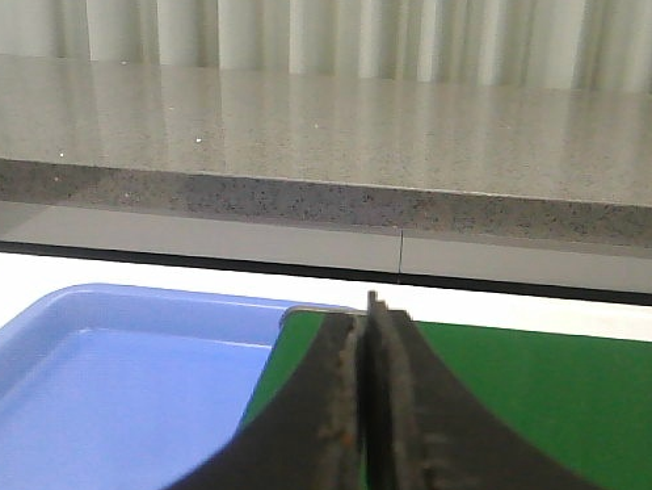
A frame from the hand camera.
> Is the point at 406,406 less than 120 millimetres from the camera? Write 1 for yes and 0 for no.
1
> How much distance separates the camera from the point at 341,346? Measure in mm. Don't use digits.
One hundred two millimetres.
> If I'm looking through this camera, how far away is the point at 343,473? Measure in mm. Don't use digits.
Seventy-two millimetres.
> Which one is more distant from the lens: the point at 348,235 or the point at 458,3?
The point at 458,3.
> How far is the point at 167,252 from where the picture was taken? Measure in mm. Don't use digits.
Six hundred thirty-seven millimetres.
